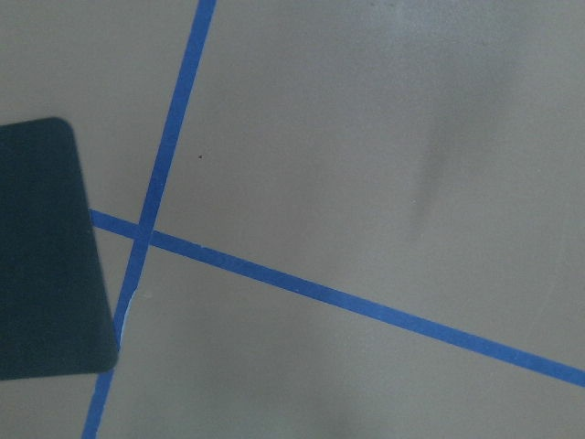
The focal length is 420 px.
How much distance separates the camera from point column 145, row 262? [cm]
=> 26.5
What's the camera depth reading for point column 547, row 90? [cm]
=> 23.5
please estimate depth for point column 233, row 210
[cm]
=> 25.7
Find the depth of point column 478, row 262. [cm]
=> 25.1
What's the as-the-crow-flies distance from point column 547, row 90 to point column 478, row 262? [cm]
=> 10.4
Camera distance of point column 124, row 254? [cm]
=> 26.6
